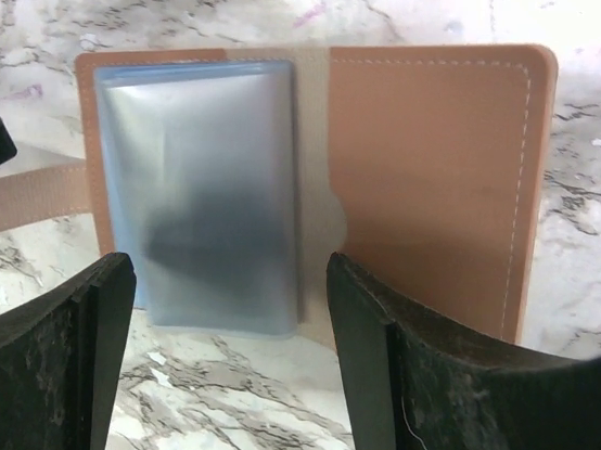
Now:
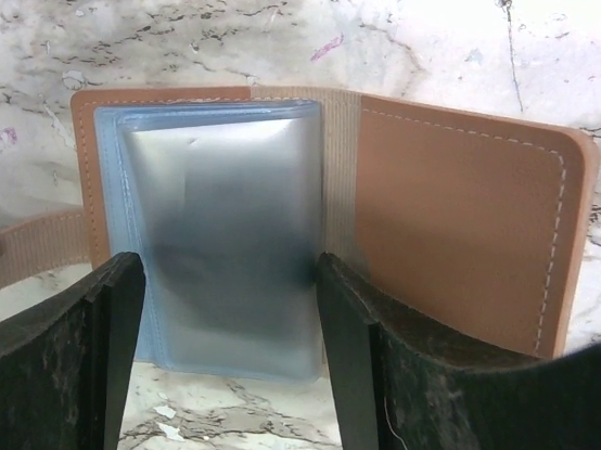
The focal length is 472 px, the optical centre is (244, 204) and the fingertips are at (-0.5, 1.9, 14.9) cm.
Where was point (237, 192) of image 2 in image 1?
[212, 148]
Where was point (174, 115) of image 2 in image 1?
[153, 74]
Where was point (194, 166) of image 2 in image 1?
[172, 122]
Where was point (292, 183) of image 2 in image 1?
[263, 142]
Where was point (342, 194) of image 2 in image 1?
[314, 148]
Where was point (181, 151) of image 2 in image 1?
[160, 107]
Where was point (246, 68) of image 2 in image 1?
[235, 34]
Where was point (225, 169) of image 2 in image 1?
[199, 125]
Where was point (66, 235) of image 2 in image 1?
[73, 186]
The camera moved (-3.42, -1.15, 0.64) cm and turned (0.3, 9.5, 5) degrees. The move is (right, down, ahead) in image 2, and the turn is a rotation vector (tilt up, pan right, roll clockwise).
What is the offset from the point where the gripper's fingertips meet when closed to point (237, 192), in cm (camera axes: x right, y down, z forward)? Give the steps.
Same point in image 1: (212, 148)
Lens distortion: small
With the camera's turn undone = (212, 148) rotated by (-0.3, -9.5, -5) degrees = (127, 156)
Parallax in x = 127 − 237 = -110 px
Pixels from centre = 127 − 244 = -117 px
Depth = (focal length × move right − pixels from centre × move ahead) ÷ parallax = (472 × (-3.42) − (-117) × 0.64) ÷ (-110) = (-1614.24 − (-74.88)) ÷ (-110) = -1539.36 ÷ (-110) = 14.0 cm
Right of the camera = (x − centre x) × depth ÷ focal length = (237 − 244) × 14.0 ÷ 472 = -0.2 cm
Down from the camera = (y − centre y) × depth ÷ focal length = (192 − 204) × 14.0 ÷ 472 = -0.4 cm
From the fingertips = (right, down, depth) − fingertips = (-0.2, -0.4, 14.0) − (-0.5, 1.9, 14.9) = (0.3, -2.3, -0.9) cm
Between the fingers? no
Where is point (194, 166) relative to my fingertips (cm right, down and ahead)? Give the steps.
Same point in image 1: (172, 122)
Lens distortion: small
With the camera's turn undone = (172, 122) rotated by (-0.3, -9.5, -5) degrees = (82, 132)
Parallax in x = 82 − 194 = -112 px
Pixels from centre = 82 − 244 = -162 px
Depth = (focal length × move right − pixels from centre × move ahead) ÷ parallax = (472 × (-3.42) − (-162) × 0.64) ÷ (-112) = (-1614.24 − (-103.68)) ÷ (-112) = -1510.56 ÷ (-112) = 13.5 cm
Right of the camera = (x − centre x) × depth ÷ focal length = (194 − 244) × 13.5 ÷ 472 = -1.4 cm
Down from the camera = (y − centre y) × depth ÷ focal length = (166 − 204) × 13.5 ÷ 472 = -1.1 cm
From the fingertips = (right, down, depth) − fingertips = (-1.4, -1.1, 13.5) − (-0.5, 1.9, 14.9) = (-0.9, -3.0, -1.4) cm
Between the fingers? no
